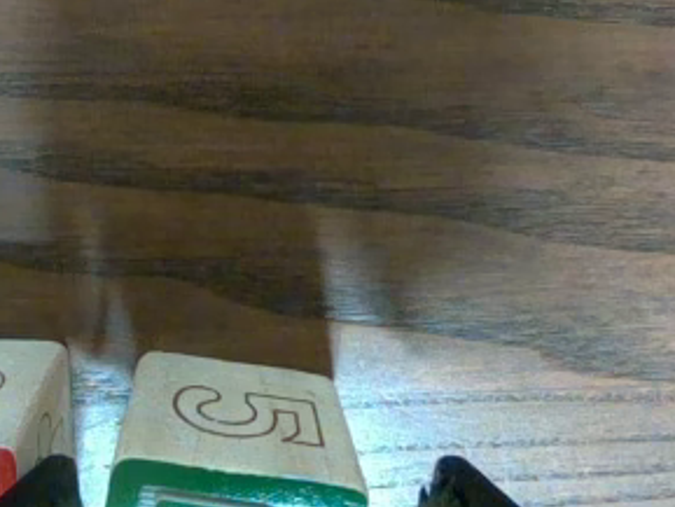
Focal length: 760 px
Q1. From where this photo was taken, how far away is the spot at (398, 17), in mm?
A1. 104

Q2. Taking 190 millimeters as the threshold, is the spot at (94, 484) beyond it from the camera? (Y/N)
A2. N

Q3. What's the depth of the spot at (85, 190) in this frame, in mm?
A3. 104

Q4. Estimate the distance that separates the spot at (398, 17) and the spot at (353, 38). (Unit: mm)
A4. 7

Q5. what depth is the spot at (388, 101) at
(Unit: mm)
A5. 107

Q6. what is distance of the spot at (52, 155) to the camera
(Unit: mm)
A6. 102

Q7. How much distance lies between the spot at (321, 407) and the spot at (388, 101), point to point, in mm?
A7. 43

